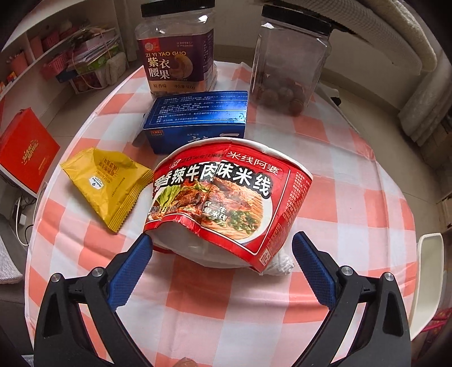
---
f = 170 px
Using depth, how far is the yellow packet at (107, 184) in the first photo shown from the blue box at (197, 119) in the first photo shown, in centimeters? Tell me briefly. Just about 12.4 cm.
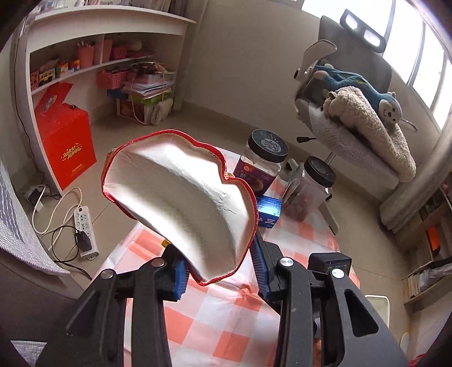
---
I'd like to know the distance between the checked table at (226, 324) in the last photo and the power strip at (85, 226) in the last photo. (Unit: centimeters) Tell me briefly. Approximately 57.1 cm.
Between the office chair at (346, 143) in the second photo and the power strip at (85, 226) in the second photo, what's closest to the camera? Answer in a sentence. That would be the office chair.
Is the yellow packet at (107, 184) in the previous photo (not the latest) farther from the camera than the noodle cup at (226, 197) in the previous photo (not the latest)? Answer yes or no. Yes.
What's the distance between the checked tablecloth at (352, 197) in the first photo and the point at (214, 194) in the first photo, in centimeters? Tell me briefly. Just about 18.7 cm.
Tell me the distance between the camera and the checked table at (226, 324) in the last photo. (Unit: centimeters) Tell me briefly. 23.7 cm from the camera.
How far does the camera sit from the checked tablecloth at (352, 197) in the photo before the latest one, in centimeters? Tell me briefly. Close to 17.7 cm.
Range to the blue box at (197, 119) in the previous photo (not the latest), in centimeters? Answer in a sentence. It's roughly 16.0 cm from the lens.
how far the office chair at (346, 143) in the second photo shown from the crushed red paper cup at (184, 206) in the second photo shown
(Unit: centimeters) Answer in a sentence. It comes to 48.6 cm.
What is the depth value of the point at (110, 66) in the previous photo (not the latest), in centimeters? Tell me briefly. About 65.3 cm from the camera.
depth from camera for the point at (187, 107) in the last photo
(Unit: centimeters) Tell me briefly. About 126.5 cm.
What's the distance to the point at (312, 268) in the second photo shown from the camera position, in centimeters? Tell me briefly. 18.8 cm.
